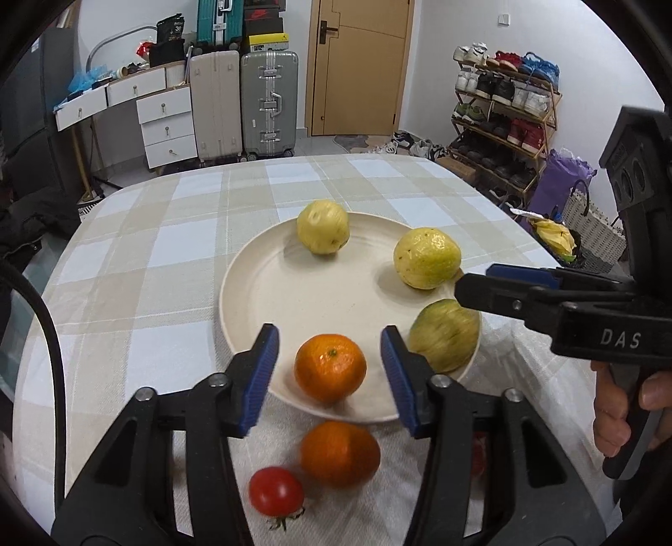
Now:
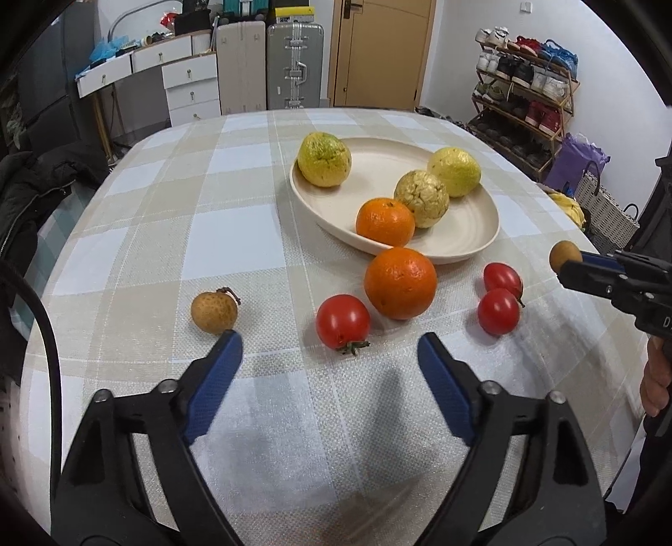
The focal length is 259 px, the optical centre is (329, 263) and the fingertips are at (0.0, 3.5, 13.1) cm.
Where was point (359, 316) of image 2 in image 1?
[289, 490]
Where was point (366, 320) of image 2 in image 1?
[297, 492]
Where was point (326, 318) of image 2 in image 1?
[257, 493]
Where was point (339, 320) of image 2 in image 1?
[268, 498]
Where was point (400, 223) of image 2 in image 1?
[342, 375]
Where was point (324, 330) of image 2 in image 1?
[254, 502]
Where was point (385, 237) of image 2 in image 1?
[325, 395]
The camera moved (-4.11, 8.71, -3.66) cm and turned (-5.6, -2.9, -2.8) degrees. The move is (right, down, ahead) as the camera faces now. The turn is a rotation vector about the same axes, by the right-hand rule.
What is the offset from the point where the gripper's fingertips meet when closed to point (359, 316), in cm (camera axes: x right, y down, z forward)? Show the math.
In image 1: (289, 490)
Lens distortion: too large to triangulate
Depth ≈ 14.7 cm
Right of the camera = (x - centre x) × depth / focal length = (359 - 329) × 14.7 / 259 = 1.7 cm
Down from the camera = (y - centre y) × depth / focal length = (316 - 263) × 14.7 / 259 = 3.0 cm
Offset = (right, down, depth) - fingertips = (1.7, 3.0, 14.7) - (0.0, 3.5, 13.1) = (1.7, -0.5, 1.6) cm
Between the fingers? no
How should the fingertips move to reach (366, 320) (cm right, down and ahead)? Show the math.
In image 1: (297, 492)
Lens distortion: too large to triangulate
Depth ≈ 14.9 cm
Right of the camera = (x - centre x) × depth / focal length = (366 - 329) × 14.9 / 259 = 2.1 cm
Down from the camera = (y - centre y) × depth / focal length = (320 - 263) × 14.9 / 259 = 3.3 cm
Offset = (right, down, depth) - fingertips = (2.1, 3.3, 14.9) - (0.0, 3.5, 13.1) = (2.1, -0.2, 1.8) cm
Between the fingers? no
